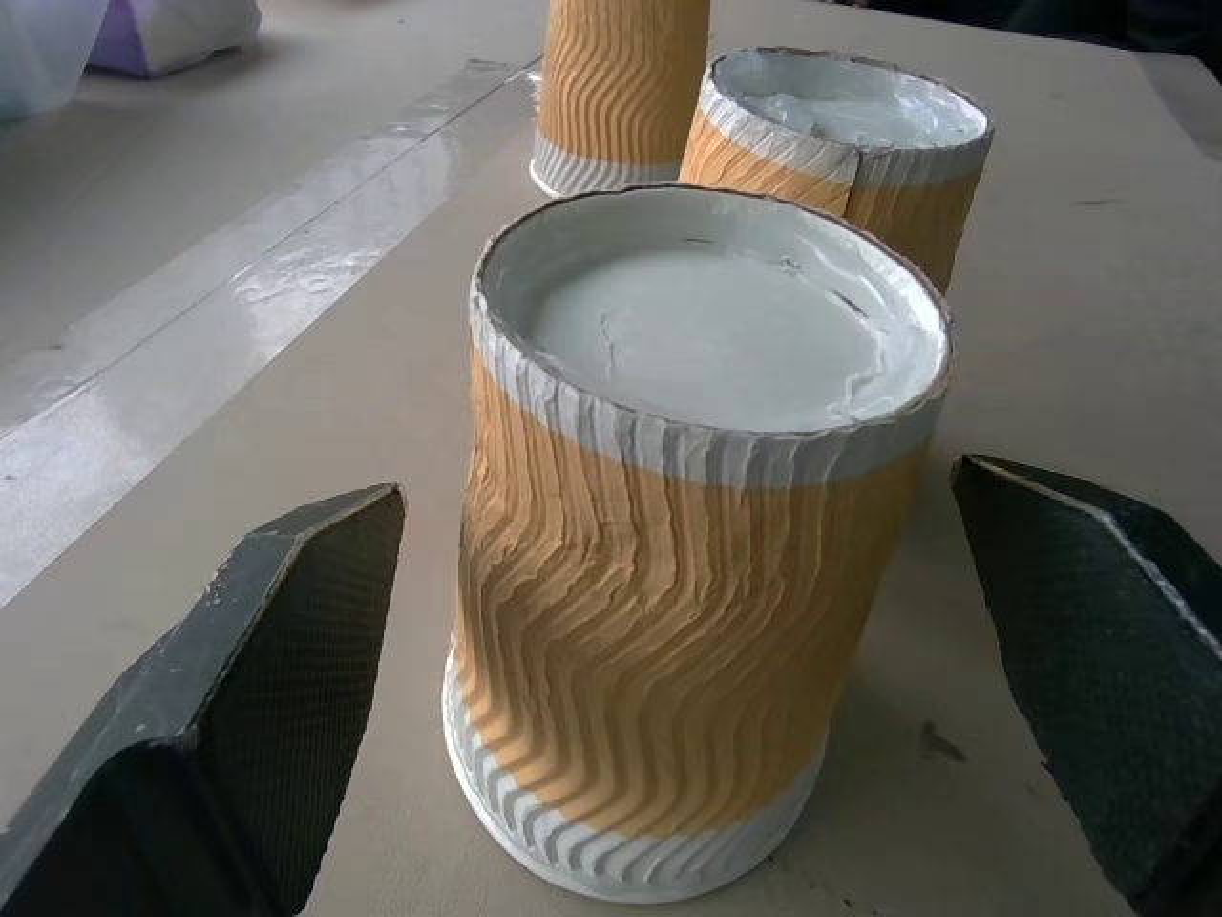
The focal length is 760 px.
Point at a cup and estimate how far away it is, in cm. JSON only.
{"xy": [711, 367], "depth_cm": 7.9}
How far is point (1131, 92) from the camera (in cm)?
44.3
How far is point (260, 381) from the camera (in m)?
0.19
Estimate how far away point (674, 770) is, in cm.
9.2
